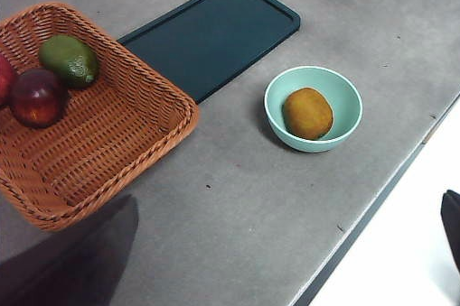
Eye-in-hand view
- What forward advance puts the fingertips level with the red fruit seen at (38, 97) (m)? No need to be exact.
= 0.32
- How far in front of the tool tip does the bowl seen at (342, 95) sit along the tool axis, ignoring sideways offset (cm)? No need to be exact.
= 40
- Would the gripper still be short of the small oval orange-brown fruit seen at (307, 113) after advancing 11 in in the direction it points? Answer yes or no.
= yes
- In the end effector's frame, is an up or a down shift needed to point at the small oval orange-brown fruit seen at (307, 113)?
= down
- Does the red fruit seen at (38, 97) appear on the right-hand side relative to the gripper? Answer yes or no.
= no
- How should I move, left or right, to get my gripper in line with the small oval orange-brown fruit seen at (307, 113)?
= right
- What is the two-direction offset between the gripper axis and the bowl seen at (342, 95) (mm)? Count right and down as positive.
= +65, +103
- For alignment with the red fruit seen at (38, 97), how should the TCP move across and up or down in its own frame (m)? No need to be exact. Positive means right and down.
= -0.28, +0.08
